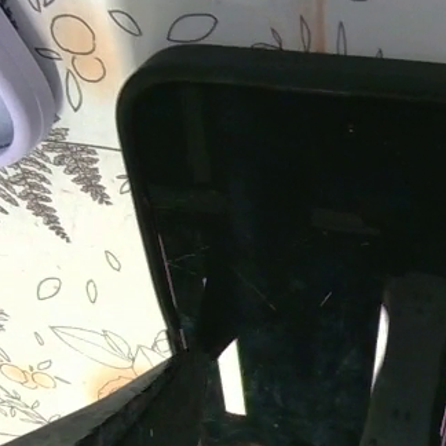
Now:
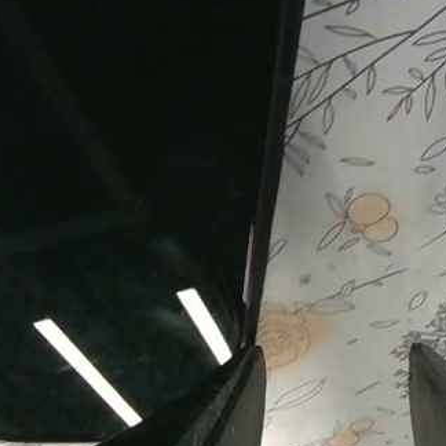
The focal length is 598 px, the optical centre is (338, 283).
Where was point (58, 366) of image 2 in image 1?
moved
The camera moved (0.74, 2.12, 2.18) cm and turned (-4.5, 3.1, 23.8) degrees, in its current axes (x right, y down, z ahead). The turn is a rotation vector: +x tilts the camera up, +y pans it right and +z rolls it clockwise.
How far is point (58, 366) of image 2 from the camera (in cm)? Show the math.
In image 1: it moved, so can't triangulate
Depth: about 16.2 cm
